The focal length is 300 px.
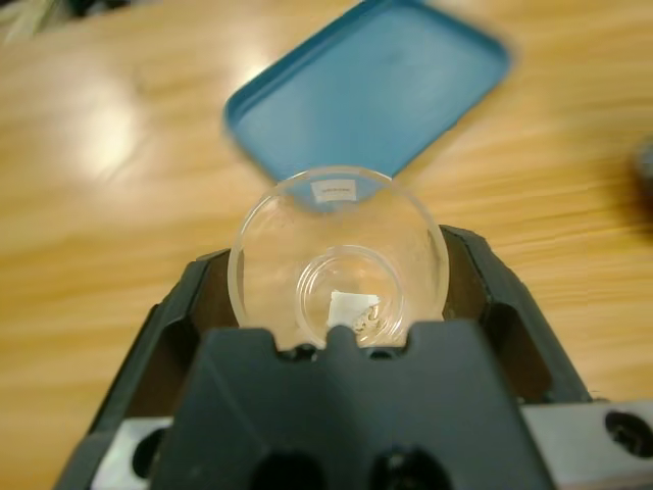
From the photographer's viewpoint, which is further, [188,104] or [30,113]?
[30,113]

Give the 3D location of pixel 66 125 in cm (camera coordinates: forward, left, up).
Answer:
(31.0, 27.9, 14.6)

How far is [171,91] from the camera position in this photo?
0.310 meters

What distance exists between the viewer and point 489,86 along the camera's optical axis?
26.3 cm

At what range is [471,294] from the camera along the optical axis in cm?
8.4

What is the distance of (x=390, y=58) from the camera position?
293 millimetres

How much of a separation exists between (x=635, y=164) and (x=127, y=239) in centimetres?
41.8

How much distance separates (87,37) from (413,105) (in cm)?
41.0

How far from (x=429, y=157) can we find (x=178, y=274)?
0.226 metres

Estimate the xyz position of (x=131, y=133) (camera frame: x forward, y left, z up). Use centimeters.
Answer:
(29.6, 19.9, 12.9)

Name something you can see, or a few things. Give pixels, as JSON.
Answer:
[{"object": "glass cup", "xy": [338, 270]}]

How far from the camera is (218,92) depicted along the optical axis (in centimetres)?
30.2

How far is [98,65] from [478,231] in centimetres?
44.0

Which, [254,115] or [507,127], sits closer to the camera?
[507,127]

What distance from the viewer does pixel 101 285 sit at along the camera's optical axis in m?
0.245

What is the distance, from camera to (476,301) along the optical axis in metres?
0.081

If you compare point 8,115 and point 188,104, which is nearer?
point 188,104

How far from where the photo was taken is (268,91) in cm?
29.4
